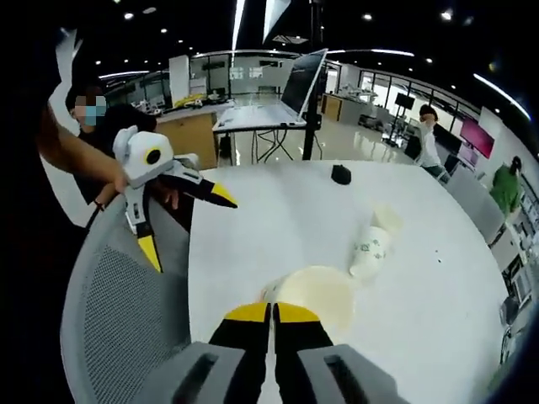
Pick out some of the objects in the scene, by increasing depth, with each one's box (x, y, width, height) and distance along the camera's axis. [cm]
1. white paper cup: [349, 226, 43, 58], 27.1 cm
2. computer monitor: [281, 49, 47, 66], 41.5 cm
3. white laptop: [213, 49, 115, 84], 48.5 cm
4. small black object: [331, 165, 20, 20], 51.3 cm
5. wooden cabinet: [156, 113, 62, 56], 156.5 cm
6. wooden cabinet: [323, 94, 19, 27], 399.2 cm

